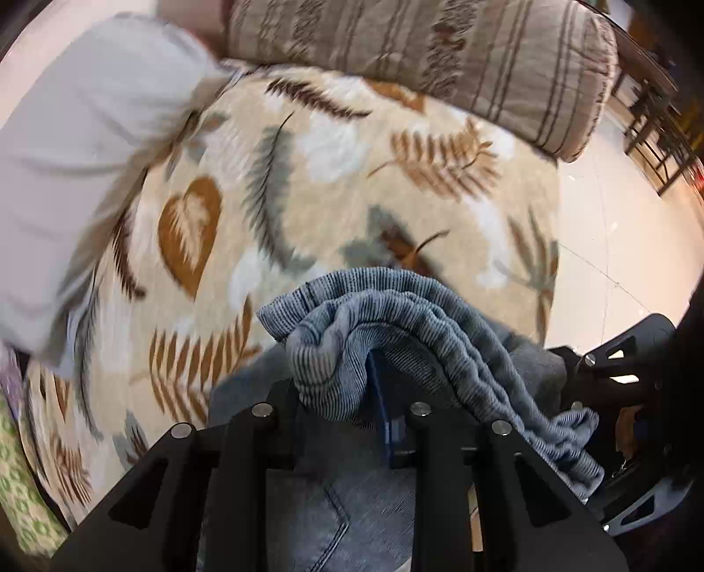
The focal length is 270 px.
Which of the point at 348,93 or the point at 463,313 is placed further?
the point at 348,93

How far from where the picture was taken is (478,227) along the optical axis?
256mm

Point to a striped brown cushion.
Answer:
[440, 57]

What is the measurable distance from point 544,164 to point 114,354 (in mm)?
648

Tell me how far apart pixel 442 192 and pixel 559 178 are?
21.9cm

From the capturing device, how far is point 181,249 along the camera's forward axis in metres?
0.293

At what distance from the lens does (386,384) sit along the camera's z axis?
8.6 centimetres

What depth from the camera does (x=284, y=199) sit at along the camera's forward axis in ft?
0.972

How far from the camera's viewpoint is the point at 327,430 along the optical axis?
108 mm

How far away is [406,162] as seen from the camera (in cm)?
29.1

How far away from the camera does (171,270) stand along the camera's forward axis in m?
0.285

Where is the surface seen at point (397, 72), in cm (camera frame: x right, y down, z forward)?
(9.4, -34.3, 32.4)

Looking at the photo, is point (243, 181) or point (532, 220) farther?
point (243, 181)

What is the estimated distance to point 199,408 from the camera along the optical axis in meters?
0.232

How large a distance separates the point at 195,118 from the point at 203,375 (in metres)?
0.446

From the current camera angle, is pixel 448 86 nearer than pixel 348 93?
Yes

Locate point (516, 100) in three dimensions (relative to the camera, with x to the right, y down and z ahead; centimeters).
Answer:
(25.0, -26.6, 25.1)

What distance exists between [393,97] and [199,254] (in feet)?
1.158
